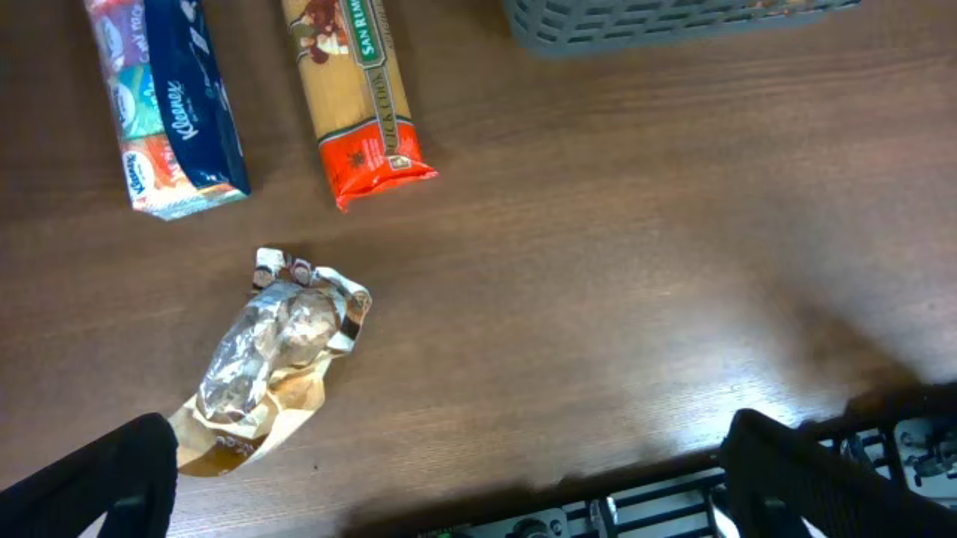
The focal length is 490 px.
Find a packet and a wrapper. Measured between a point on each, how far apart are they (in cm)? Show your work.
Packet: at (184, 169), depth ≈ 35.7 cm
Wrapper: at (260, 395), depth ≈ 35.8 cm
Difference across the image ≈ 17.6 cm
Depth difference = 35.8 - 35.7 = 0.1 cm
Straight-line distance = √(difference across the image² + depth difference²) = √(17.6² + 0.1²) = 17.6 cm
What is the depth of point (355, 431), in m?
0.412
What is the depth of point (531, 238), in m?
0.438
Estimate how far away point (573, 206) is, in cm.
44.3
